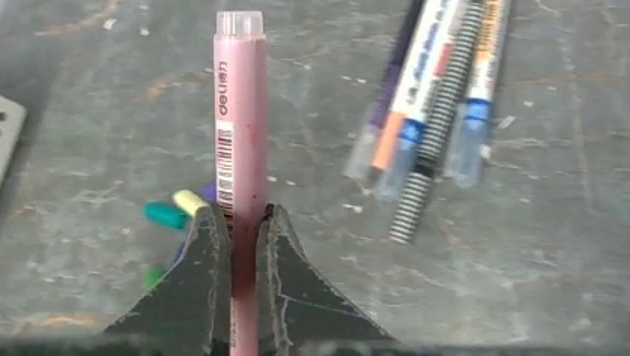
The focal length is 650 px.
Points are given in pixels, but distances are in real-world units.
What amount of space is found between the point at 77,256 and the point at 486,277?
29.0 cm

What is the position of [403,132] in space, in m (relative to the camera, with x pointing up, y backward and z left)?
(0.023, -0.337, -0.044)

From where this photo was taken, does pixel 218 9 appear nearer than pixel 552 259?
No

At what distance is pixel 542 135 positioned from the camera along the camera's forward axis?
0.32 m

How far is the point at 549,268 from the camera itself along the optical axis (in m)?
0.30

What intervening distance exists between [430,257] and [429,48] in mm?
109

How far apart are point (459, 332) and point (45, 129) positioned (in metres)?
0.38

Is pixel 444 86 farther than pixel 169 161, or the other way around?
pixel 169 161

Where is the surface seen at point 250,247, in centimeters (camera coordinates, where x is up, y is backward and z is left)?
(-1.2, -11.5, 1.2)

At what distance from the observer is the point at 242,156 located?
0.13 metres

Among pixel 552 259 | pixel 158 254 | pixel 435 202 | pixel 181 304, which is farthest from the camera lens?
pixel 158 254

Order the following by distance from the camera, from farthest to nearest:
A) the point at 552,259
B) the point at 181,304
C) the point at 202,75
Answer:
the point at 202,75
the point at 552,259
the point at 181,304

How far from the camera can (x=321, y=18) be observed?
403mm

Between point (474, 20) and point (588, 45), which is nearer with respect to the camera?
point (588, 45)

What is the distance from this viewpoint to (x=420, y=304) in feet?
1.06

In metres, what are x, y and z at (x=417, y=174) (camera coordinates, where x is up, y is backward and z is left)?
(0.002, -0.333, -0.050)

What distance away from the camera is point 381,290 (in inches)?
13.16

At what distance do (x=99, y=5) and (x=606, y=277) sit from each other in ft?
1.42

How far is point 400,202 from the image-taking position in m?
0.34

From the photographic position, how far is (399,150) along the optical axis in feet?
1.11

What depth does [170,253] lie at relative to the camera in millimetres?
412

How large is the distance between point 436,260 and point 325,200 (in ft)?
0.24

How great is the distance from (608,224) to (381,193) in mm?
104
